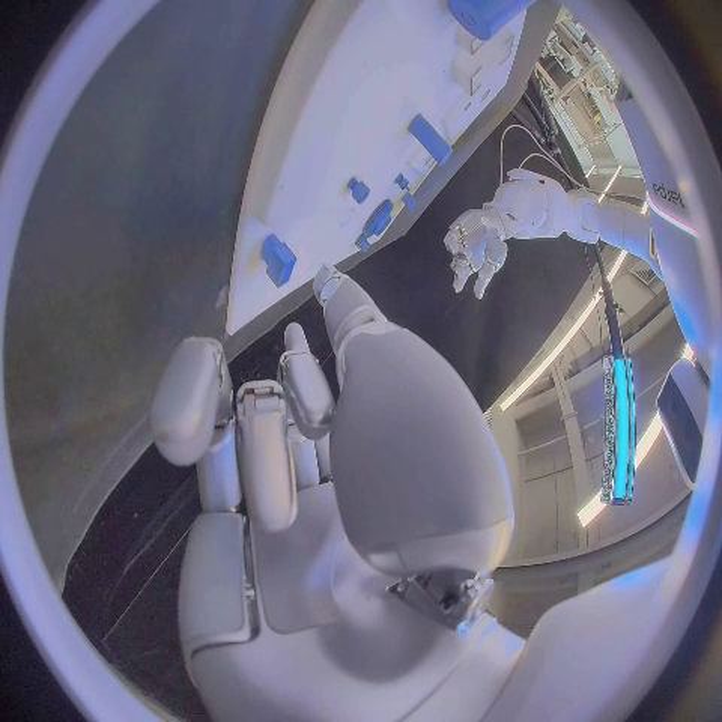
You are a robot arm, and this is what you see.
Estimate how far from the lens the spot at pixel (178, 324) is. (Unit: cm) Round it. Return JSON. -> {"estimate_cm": 11}
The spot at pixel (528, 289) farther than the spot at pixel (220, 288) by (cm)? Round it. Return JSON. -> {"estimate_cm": 80}
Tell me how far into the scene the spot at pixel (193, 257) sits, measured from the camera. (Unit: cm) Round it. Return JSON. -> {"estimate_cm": 9}
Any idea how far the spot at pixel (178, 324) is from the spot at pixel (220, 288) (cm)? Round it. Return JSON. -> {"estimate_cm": 4}
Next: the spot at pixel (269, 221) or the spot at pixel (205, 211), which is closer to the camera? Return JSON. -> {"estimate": "spot at pixel (205, 211)"}
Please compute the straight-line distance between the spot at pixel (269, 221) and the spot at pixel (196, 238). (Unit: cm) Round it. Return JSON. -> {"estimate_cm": 4}
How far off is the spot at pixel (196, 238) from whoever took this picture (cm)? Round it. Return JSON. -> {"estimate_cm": 8}
